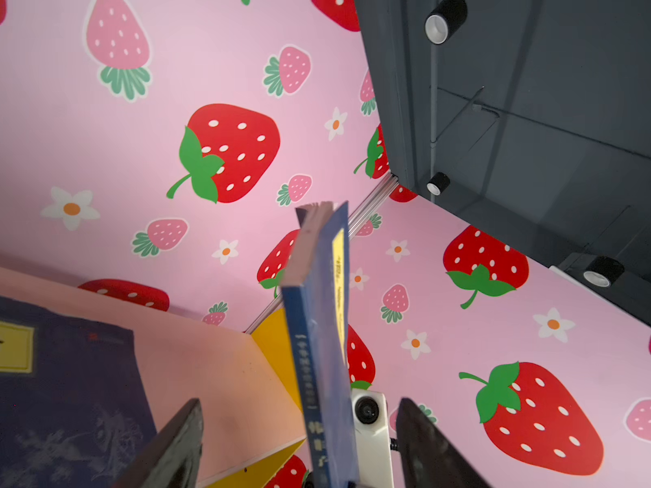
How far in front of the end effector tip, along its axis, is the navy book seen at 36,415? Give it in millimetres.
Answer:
37 mm.
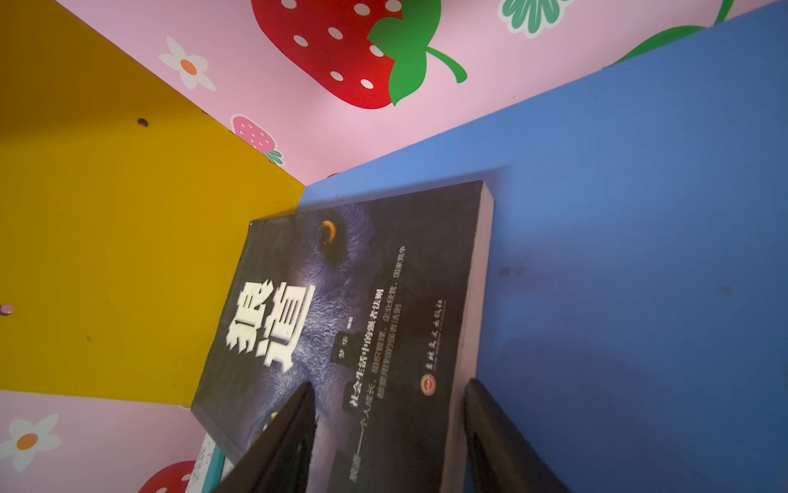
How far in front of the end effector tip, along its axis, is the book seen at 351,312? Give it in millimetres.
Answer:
46 mm.
